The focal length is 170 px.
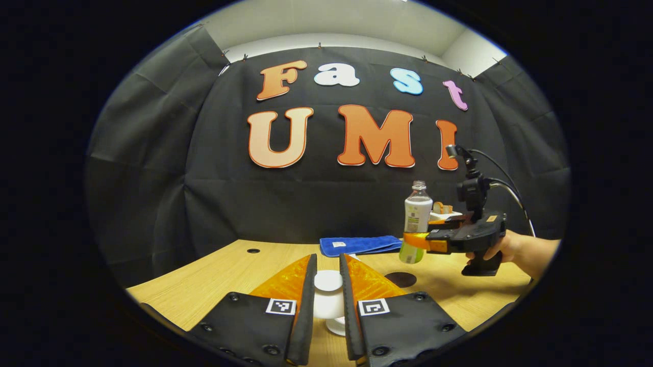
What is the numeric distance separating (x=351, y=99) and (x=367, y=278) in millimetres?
808

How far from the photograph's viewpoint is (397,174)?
685mm

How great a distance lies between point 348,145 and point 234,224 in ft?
2.183

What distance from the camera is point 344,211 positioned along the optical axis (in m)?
0.702

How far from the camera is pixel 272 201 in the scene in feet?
2.218

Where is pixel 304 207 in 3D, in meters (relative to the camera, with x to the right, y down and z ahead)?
(-0.097, 0.102, 0.690)

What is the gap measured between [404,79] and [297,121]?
0.685 meters

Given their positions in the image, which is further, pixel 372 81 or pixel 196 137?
pixel 372 81

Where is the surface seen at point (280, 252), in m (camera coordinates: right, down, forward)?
(-0.187, 0.299, 0.588)

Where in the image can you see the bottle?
[417,224]

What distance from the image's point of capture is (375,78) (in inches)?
26.96

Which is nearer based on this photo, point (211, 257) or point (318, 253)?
point (211, 257)

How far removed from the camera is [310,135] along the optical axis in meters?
0.674

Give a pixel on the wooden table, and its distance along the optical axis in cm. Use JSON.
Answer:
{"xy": [219, 275], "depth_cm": 31.4}

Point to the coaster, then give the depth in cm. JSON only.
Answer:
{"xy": [400, 279], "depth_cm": 34.7}

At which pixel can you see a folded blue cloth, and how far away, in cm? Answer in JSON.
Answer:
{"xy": [359, 245], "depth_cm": 61.8}

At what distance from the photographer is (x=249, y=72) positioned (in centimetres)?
62.0

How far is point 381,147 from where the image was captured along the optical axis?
0.677 m

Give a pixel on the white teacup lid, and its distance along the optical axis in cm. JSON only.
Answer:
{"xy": [327, 293], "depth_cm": 8.6}

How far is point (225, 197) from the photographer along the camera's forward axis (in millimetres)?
640

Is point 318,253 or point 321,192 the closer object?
point 318,253

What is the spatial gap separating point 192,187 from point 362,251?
797mm
